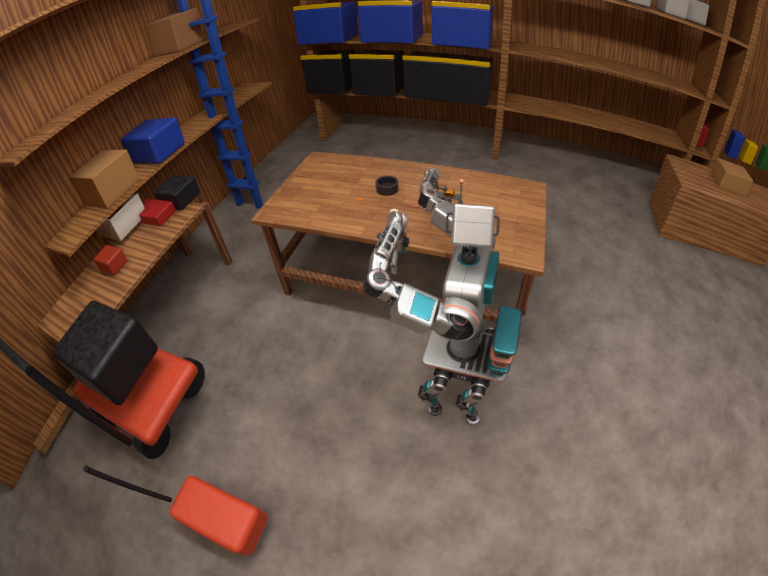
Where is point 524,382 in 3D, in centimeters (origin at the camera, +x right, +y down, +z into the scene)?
(99.8, 67.1, 266.7)

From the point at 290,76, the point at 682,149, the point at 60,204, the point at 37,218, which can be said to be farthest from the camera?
the point at 290,76

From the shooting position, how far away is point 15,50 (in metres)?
1.573

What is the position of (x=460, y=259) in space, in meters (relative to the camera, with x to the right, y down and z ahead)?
(0.338, -0.126, 1.741)

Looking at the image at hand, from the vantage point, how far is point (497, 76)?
4.723m

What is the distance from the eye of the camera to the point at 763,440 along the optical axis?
2.005m

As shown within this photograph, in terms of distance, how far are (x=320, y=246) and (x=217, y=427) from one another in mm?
1925

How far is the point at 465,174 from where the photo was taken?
115.92 inches

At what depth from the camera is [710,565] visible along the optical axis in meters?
1.534

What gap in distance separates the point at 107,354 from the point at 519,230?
2659 mm

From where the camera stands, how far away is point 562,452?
2286mm

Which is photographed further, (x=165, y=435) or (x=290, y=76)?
(x=290, y=76)

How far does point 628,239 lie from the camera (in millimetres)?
3612

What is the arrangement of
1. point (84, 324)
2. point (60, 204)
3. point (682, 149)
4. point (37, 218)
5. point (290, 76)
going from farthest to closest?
point (290, 76), point (682, 149), point (60, 204), point (37, 218), point (84, 324)

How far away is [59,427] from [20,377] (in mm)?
537

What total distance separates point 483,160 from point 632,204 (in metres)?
1.919

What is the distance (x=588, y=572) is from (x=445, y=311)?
187.1cm

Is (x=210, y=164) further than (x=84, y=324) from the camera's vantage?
Yes

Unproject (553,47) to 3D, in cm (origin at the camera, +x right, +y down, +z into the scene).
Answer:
(199.5, -283.0, 382.1)

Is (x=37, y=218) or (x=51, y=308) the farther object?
(x=51, y=308)

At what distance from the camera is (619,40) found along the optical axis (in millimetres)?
3721

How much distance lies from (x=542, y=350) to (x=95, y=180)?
3.604m

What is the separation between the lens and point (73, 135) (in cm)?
234.0
